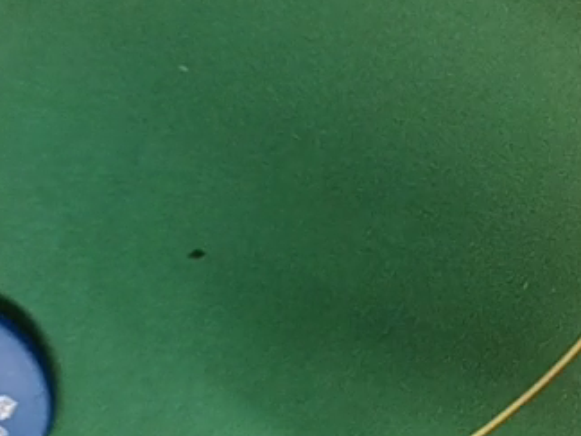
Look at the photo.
What's the z-distance of the spot at pixel 22,104 from the camera? Report lengths in centimetres. No need to be exact. Just the number.
=> 14
Tell me the distance between the camera and the spot at pixel 47,194. Report lengths in centimetres. No need to be exact. Just the number.
=> 14
What's the distance to the spot at pixel 329,338 from the camera position? Report lengths in centimetres. No need to be exact. Just the number.
=> 14
Camera distance of the spot at pixel 425,101? Report lengths in centimetres. No need to be exact. Just the number.
=> 13
